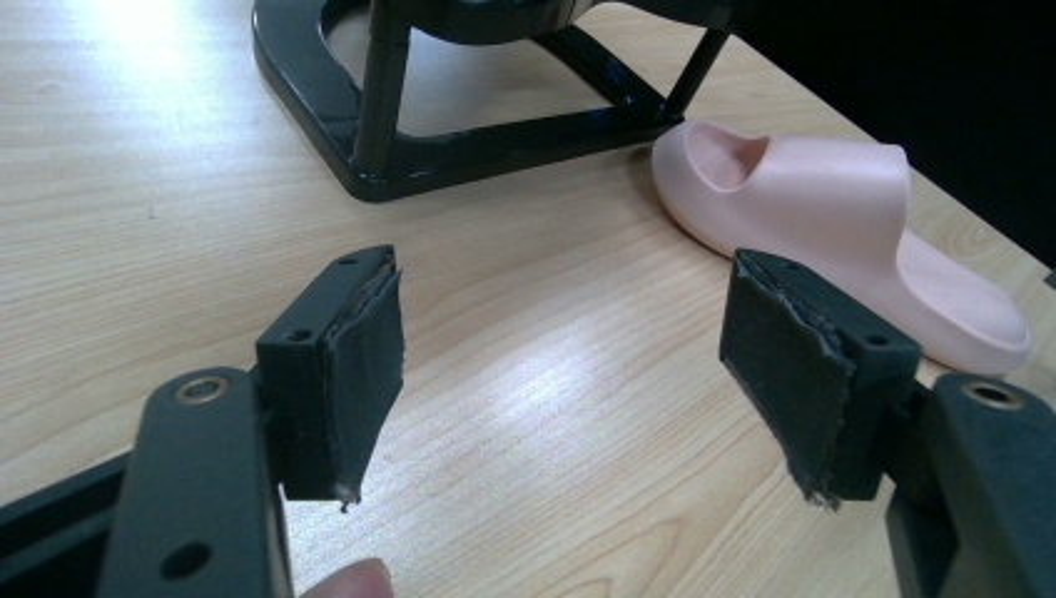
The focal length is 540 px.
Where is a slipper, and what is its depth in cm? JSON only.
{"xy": [800, 198], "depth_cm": 29.5}
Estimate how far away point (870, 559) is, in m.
0.221
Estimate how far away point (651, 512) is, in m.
0.203
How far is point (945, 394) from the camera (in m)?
0.067
